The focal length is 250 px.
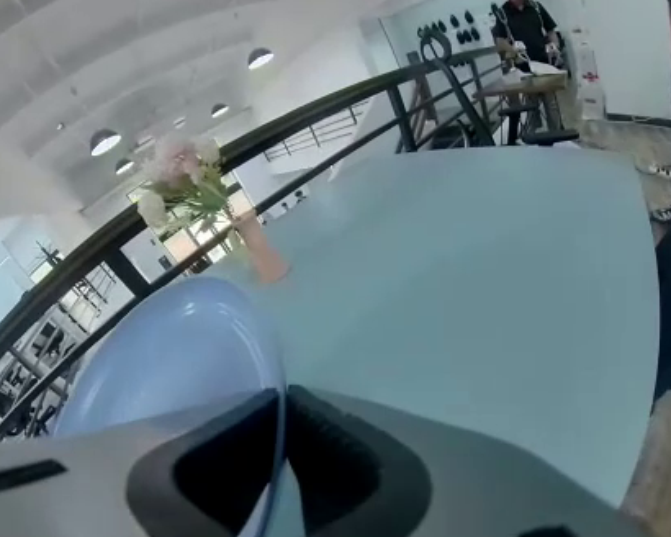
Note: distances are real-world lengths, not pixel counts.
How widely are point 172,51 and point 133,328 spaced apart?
5.713m

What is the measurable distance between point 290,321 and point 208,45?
615.3 centimetres

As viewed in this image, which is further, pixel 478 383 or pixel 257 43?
pixel 257 43

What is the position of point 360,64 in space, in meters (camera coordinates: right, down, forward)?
(0.622, -3.744, 3.882)

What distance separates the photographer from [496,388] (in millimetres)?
184

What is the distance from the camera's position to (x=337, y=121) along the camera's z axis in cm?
500.9

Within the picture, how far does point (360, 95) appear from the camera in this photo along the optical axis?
37.90 inches

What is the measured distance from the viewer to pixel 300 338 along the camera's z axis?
0.996 feet

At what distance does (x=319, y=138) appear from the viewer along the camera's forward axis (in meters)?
5.482

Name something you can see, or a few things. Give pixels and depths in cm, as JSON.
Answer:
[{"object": "plate", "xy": [166, 356], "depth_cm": 16.8}]

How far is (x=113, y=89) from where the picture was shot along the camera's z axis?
2.735 meters

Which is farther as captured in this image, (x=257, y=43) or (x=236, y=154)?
(x=257, y=43)

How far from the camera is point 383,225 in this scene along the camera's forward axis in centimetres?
45.7

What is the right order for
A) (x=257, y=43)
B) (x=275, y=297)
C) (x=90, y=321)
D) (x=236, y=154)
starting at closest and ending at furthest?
(x=275, y=297), (x=236, y=154), (x=90, y=321), (x=257, y=43)

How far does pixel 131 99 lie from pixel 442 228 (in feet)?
20.212

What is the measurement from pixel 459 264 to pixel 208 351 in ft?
0.990

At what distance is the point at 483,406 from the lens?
176 millimetres

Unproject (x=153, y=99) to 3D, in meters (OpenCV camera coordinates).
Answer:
(-3.849, -3.853, 3.871)
